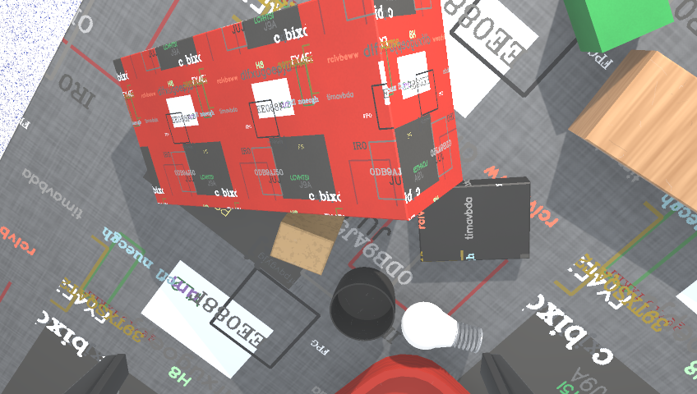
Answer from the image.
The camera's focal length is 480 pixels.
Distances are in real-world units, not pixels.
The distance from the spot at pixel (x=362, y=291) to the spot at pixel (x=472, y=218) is 0.090 m.
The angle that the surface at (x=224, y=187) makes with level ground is 29°.
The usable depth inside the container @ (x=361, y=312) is 0.021 m.
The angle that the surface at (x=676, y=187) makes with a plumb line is 90°.
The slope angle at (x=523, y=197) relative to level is 0°.
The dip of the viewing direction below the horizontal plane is 70°.
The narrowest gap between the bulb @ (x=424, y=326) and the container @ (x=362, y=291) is 0.006 m.
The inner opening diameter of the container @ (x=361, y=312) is 0.039 m.
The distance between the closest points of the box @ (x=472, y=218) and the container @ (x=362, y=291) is 0.027 m.
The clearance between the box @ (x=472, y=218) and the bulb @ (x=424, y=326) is 0.029 m.
